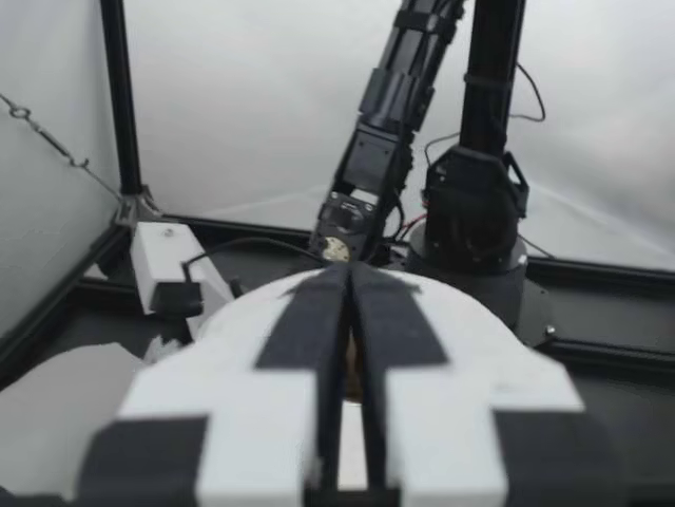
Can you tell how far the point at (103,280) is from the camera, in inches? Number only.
25.4
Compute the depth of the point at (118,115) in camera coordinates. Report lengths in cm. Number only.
71.8
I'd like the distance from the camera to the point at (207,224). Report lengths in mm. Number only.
773
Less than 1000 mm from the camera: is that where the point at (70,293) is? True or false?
True.
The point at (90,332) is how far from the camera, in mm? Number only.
597
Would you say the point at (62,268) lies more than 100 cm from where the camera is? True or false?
False.
